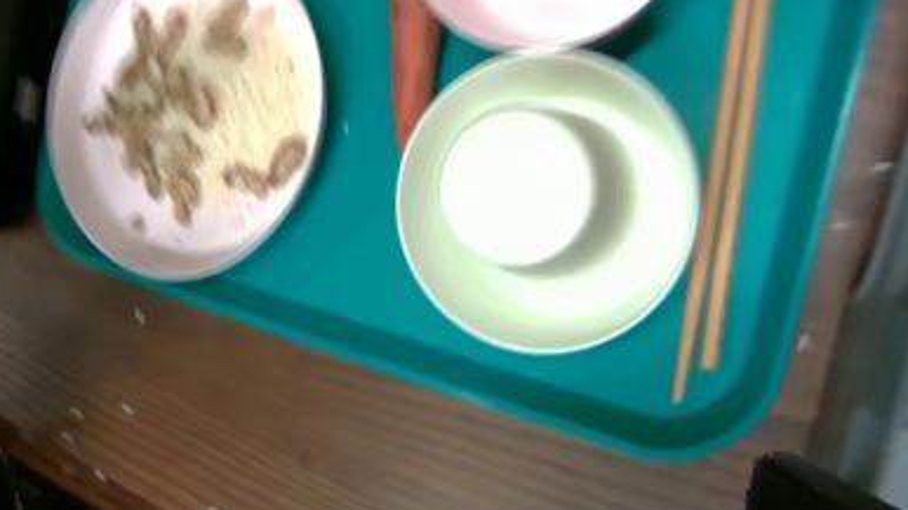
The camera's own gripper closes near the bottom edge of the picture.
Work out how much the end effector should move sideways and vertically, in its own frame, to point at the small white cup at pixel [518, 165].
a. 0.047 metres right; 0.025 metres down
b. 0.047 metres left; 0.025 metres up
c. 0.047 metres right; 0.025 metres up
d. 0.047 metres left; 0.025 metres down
a

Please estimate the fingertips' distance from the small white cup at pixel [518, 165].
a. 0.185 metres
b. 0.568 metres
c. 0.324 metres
a

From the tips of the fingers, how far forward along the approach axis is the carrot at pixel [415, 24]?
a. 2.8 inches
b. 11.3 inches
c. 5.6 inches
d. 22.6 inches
b

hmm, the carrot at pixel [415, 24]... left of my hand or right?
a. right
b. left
a

